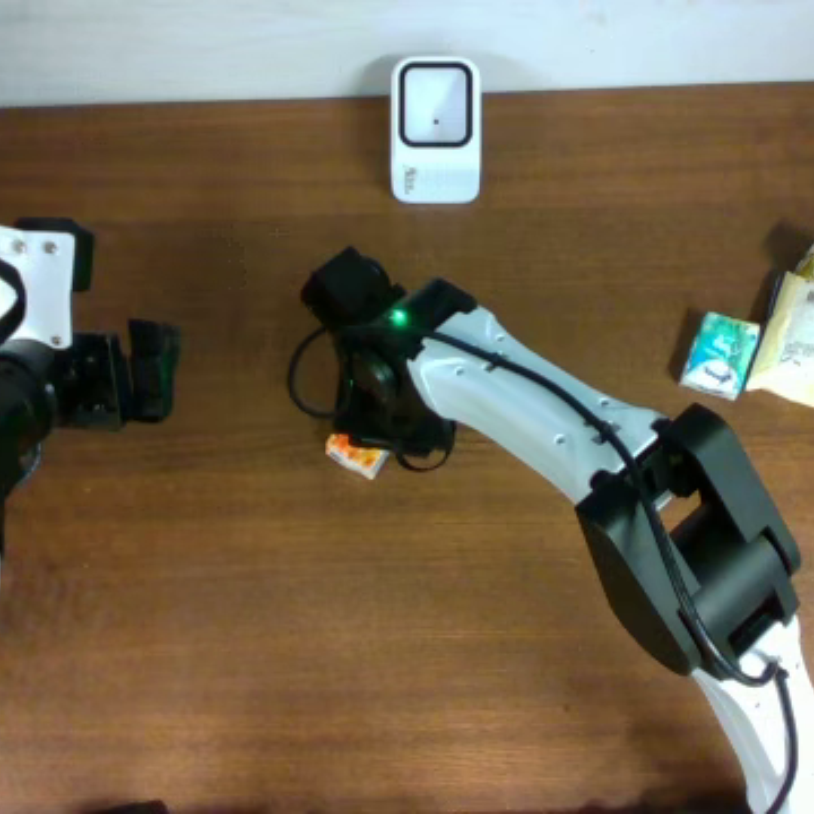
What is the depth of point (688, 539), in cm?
56.4
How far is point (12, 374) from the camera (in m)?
0.589
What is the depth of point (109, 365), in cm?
63.5
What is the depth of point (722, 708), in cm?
61.8
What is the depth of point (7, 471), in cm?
51.8
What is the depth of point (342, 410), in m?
0.842
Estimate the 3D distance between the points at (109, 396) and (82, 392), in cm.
1.8
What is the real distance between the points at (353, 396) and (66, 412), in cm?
26.9
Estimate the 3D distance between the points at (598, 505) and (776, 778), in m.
0.241
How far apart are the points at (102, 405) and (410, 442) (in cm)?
27.3
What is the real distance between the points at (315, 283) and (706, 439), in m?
0.343
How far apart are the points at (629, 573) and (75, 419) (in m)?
0.359
